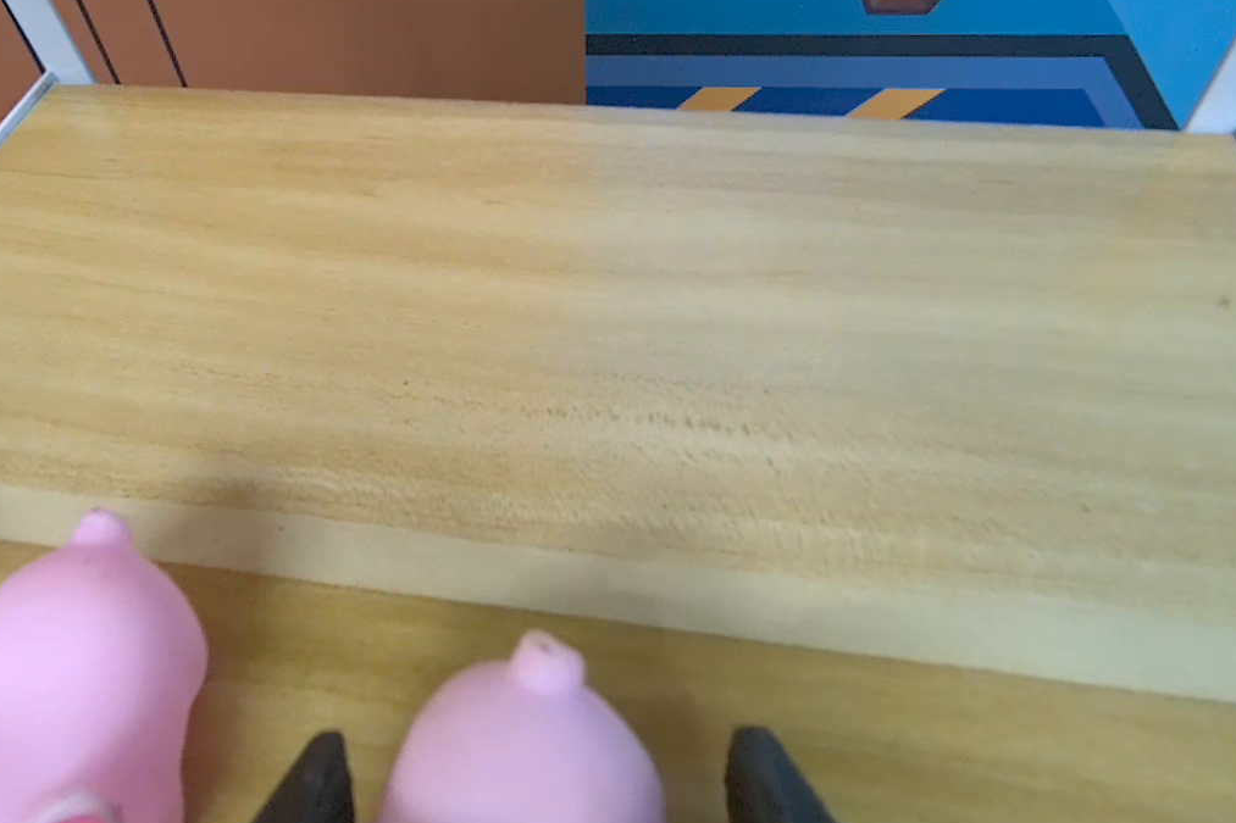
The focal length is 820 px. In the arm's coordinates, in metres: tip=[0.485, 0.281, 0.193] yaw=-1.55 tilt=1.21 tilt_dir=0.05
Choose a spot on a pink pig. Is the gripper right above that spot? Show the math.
Pink pig: at (20, 819)
Where the gripper would land: (530, 768)
Gap right in the picture ≈ -0.052 m
Gap up in the picture ≈ -0.006 m
Picture right, in the arm's axes = (cos(yaw), sin(yaw)) = (cos(-1.55), sin(-1.55)) = (0.021, -1.000)
Picture up, in the arm's axes = (-sin(yaw), cos(yaw)) = (1.000, 0.021)
Move = gap right · picture right + gap up · picture up = -0.052 · (0.021, -1.000) + (-0.006) · (1.000, 0.021) = (-0.007, 0.052) m
New position = tip + move = (0.485, 0.281) + (-0.007, 0.052) = (0.478, 0.333) m
Length of the move = √((-0.007)² + 0.052²) = 0.052 m
Lined up (within 0.02 m)? 0.052 ≥ 0.02, so no
